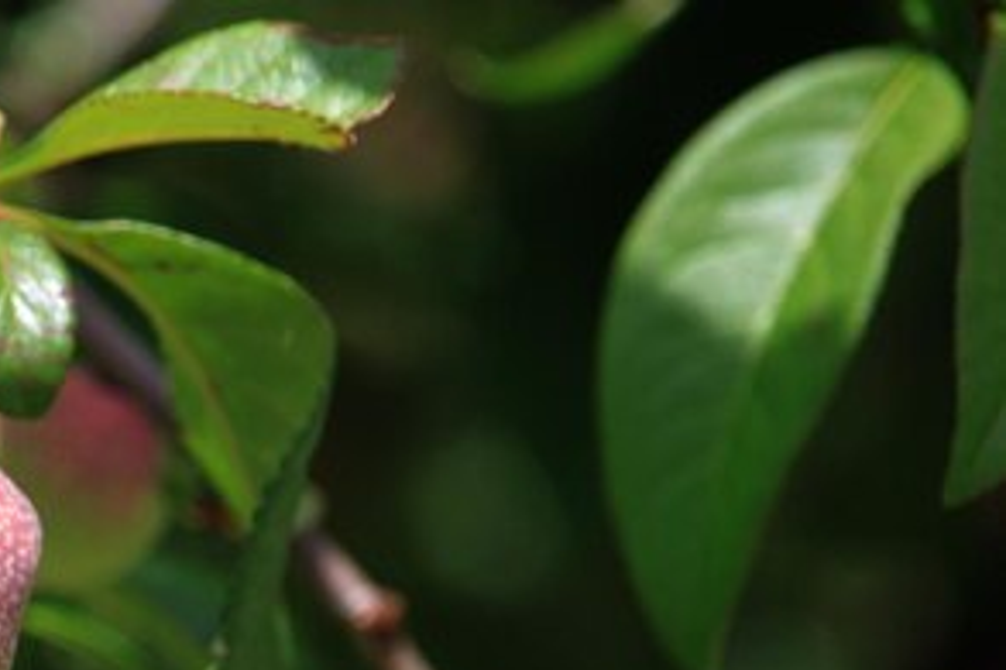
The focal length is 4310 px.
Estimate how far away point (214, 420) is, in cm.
45.9
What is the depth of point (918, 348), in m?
0.680
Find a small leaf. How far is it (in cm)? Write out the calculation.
Pixel: (750, 317)
Endpoints: (647, 606), (873, 49)
Span in the image = √((873 − 647)² + (606 − 49)²) = 601 px
Real span ≈ 6.6 cm
Depth = focal length × real span / span in the image = 4310 × 6.6 / 601 = 47.3 cm
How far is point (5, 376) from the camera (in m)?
0.408
